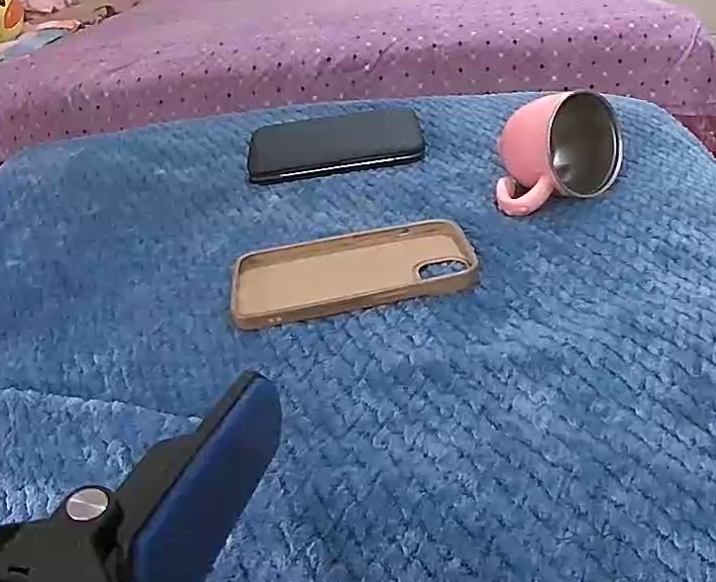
Report the depth difference of the purple bed near [330, 43] with respect to the black phone near [335, 144]. Answer: ~59.0 centimetres
Please report the distance between the lens and the blue blanket near [528, 518]. Answer: ~22.3 centimetres
Which is nearest the camera out of the spot at [507, 47] and the spot at [67, 290]? Answer: The spot at [67, 290]
How much distance separates the camera from the tan phone case near [355, 272]? Answer: ~38.0 centimetres
